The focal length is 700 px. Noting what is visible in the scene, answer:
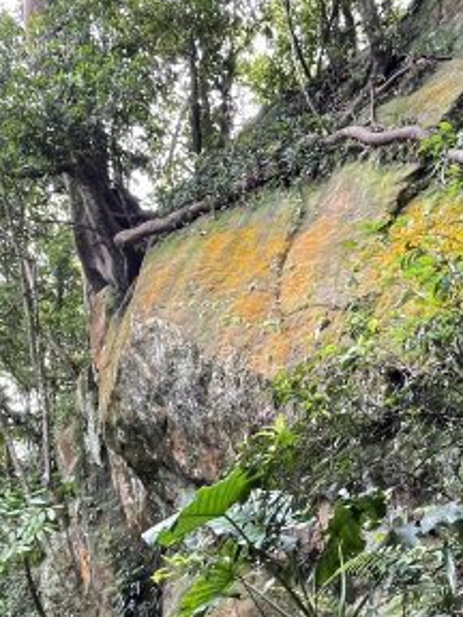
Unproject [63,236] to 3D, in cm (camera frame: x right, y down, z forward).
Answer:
(-245, -100, 1049)

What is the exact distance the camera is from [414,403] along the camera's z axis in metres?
3.23

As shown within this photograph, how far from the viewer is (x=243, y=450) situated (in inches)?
139

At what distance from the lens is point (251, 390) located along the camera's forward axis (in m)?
5.40

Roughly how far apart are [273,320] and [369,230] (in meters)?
1.79

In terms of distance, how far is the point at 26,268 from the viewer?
23.2ft

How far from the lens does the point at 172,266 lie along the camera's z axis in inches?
303

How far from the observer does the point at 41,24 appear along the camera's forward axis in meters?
8.24

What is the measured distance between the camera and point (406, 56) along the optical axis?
752 centimetres

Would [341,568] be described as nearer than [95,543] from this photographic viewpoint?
Yes

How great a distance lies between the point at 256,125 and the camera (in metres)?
9.05

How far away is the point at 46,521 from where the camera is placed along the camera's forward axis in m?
4.00

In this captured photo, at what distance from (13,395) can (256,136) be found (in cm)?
521

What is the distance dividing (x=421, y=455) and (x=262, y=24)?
6908 mm

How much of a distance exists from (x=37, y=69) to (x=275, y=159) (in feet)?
8.59

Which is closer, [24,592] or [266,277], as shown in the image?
[266,277]

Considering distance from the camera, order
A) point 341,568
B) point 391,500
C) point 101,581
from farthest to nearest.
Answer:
point 101,581 → point 391,500 → point 341,568

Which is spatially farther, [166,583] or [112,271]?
[112,271]

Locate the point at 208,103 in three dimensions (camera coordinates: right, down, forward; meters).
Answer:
(-0.29, -2.60, 9.55)

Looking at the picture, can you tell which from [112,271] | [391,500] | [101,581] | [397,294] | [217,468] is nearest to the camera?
[391,500]

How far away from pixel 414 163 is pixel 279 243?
136cm

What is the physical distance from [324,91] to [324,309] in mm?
3985

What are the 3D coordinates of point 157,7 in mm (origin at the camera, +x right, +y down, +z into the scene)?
(-788, -3178, 8062)
